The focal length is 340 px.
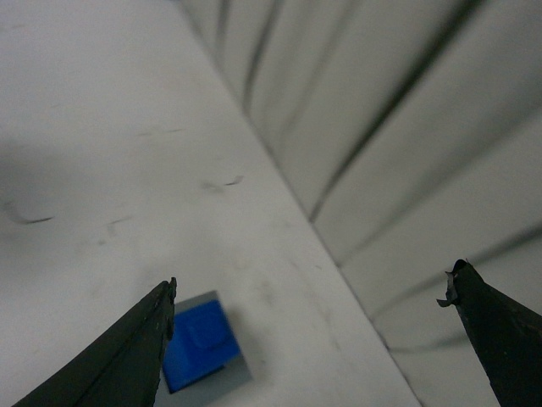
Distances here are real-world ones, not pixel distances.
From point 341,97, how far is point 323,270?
24.6 centimetres

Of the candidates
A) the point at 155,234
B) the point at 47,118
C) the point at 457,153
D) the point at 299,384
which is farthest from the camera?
the point at 47,118

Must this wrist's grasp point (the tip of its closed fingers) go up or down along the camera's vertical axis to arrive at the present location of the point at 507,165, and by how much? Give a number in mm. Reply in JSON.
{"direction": "up", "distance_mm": 53}

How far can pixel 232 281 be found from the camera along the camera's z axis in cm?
42.9

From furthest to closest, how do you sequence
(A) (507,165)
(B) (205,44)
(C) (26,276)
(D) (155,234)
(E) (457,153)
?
1. (B) (205,44)
2. (D) (155,234)
3. (C) (26,276)
4. (E) (457,153)
5. (A) (507,165)

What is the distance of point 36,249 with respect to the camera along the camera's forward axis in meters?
0.357

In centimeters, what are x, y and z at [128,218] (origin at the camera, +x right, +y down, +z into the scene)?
(-17.8, 1.3, 41.7)

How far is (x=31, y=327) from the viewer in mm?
320

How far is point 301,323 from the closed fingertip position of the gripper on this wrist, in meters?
0.359

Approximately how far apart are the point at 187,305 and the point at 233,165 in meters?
0.278

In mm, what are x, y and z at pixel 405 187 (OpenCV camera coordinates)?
(137, -20, 345)

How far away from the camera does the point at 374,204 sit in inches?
15.22

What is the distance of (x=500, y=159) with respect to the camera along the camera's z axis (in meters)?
0.249

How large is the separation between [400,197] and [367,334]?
0.214 m

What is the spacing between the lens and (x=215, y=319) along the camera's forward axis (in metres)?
0.244

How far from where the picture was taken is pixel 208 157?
0.526 m

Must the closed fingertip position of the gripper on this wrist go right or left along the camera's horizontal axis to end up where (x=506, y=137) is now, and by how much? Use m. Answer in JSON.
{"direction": "right", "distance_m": 0.165}

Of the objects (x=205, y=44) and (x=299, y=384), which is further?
(x=205, y=44)

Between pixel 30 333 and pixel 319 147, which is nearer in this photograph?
pixel 30 333

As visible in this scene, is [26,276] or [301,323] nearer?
[26,276]

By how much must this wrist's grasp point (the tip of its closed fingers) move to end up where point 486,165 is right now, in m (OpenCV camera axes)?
(0.159, -0.055, 0.159)

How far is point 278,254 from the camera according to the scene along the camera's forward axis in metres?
0.480

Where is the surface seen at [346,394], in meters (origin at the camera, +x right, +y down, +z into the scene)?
(0.091, 0.226, 0.404)

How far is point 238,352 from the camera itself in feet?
0.823

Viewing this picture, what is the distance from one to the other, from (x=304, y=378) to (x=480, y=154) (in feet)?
1.000

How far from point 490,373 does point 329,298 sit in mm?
395

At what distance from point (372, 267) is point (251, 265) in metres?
0.156
